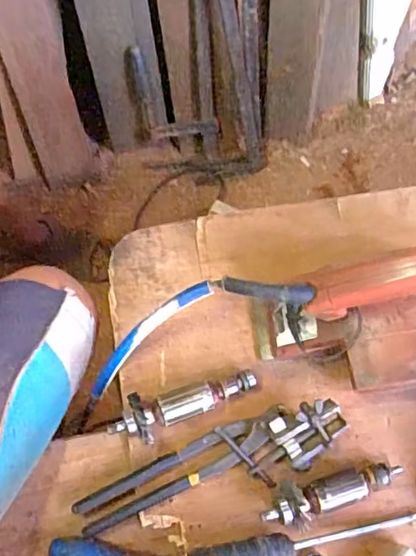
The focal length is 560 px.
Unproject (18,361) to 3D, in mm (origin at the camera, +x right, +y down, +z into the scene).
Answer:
(-165, 74, 487)

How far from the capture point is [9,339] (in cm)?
50.1

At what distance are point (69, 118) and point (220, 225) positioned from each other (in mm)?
996

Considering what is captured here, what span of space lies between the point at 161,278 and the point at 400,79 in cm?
127.4

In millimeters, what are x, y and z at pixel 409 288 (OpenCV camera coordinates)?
(163, 10, 461)

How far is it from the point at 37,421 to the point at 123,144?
1.11 m

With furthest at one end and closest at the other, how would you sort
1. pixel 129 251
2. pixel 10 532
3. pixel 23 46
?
pixel 23 46
pixel 129 251
pixel 10 532

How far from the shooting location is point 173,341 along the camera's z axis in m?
0.57

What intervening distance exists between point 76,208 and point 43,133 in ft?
0.78

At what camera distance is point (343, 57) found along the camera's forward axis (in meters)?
1.48

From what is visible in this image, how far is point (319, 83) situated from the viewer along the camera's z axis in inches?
60.62

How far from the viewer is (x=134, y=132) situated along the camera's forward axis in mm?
1495

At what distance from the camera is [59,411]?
1.705 ft

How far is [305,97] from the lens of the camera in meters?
1.44

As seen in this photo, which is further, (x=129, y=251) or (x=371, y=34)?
(x=371, y=34)

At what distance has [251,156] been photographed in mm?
1499

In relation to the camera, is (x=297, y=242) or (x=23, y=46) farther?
(x=23, y=46)

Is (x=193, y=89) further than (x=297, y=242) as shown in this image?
Yes

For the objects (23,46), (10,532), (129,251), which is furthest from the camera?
(23,46)

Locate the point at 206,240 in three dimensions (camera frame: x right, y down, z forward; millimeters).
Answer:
(-2, -37, 609)

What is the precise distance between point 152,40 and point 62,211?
0.45 metres

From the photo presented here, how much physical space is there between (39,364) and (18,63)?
112.8cm

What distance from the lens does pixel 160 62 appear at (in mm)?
1403
